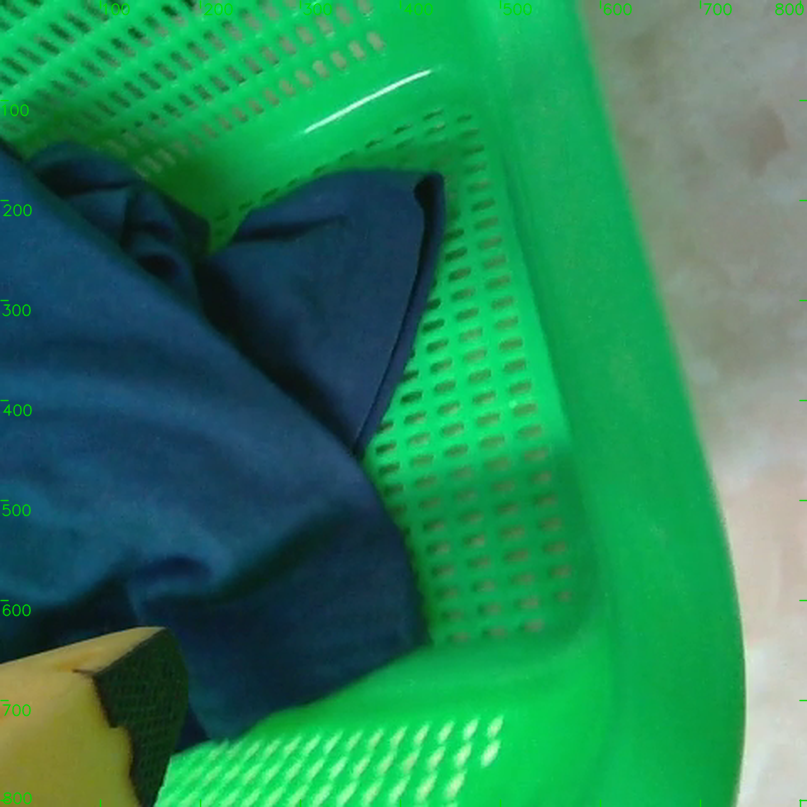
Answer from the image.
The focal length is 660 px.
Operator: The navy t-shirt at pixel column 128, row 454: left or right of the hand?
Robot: Going by the photo, left.
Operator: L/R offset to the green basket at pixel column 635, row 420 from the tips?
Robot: That's 1.7 cm right.
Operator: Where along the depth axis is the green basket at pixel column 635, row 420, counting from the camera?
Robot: About 8.3 cm from the camera.
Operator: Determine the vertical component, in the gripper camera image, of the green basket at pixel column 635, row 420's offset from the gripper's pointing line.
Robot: Roughly 3.5 cm up.
